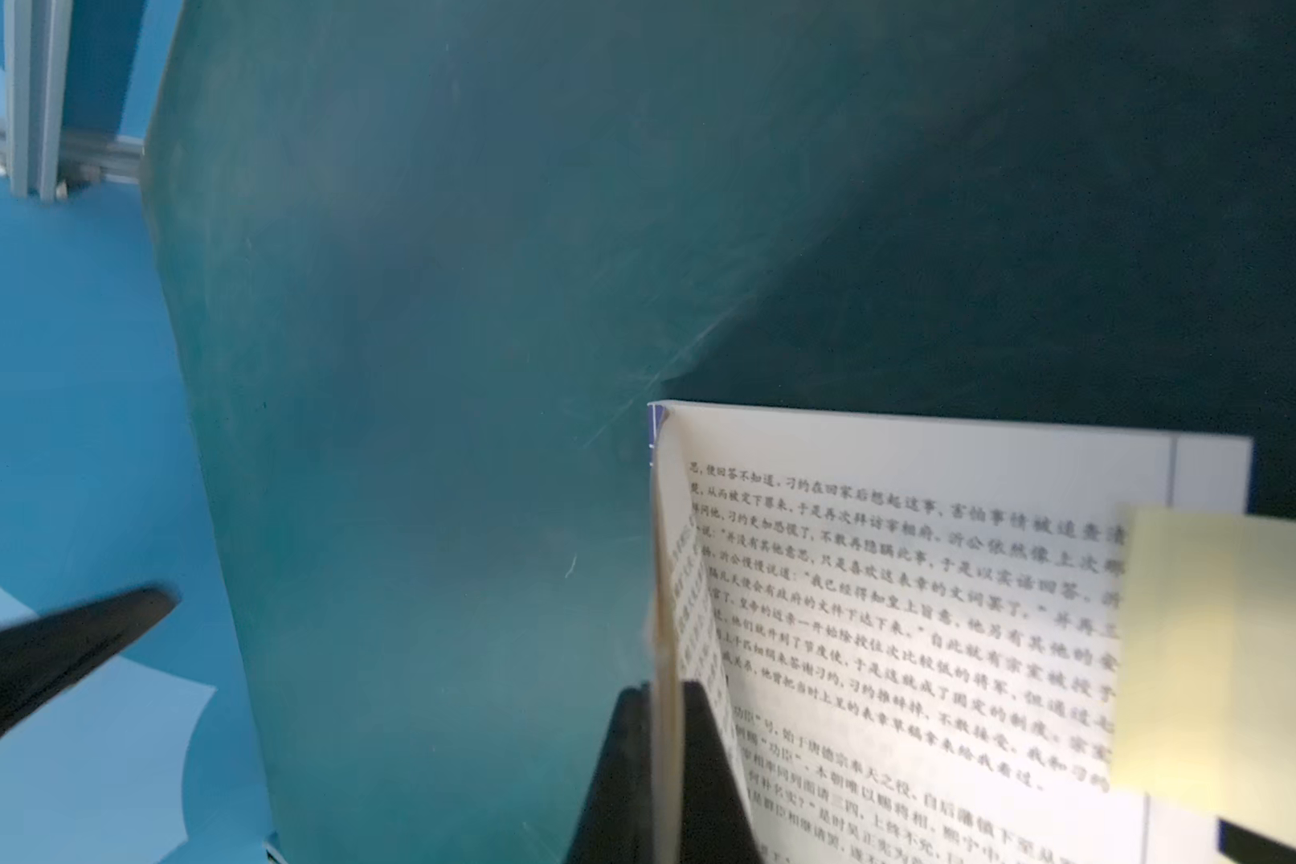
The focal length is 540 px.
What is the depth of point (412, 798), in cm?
33.2
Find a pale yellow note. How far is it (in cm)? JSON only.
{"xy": [1265, 678], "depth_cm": 8.5}
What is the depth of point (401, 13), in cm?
24.2
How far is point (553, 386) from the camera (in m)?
0.204
